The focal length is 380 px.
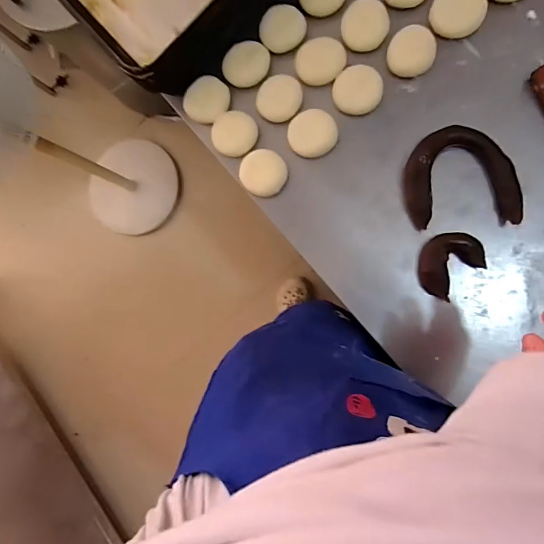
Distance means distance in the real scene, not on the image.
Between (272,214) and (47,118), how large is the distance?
137.1 centimetres

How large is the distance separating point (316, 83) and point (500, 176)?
26.3cm

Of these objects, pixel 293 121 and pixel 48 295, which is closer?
pixel 293 121

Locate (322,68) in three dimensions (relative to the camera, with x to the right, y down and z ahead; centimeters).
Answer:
(6.8, -27.1, 50.8)

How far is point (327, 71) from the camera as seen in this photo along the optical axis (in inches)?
20.01

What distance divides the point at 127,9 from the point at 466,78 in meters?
0.474

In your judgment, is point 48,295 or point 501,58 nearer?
point 501,58

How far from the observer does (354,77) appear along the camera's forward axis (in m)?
0.502

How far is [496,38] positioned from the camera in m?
0.479

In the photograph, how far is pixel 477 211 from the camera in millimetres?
474

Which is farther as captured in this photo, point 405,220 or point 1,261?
point 1,261

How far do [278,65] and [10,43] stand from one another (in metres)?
1.420

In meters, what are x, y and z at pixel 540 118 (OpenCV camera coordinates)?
(0.325, -0.186, 0.461)

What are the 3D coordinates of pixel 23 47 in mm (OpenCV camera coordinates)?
(-945, -853, 1446)

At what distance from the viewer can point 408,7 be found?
50.6cm

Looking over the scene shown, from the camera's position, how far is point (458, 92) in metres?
0.490

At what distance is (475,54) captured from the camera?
1.589 ft

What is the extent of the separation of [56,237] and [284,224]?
1443mm

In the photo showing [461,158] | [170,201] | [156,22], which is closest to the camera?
[461,158]

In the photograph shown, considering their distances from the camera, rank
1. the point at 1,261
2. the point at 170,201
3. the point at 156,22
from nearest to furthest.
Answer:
1. the point at 156,22
2. the point at 170,201
3. the point at 1,261

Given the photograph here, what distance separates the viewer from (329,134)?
51.1 centimetres

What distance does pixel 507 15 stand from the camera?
1.562 ft

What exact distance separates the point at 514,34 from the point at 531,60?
4.1 centimetres
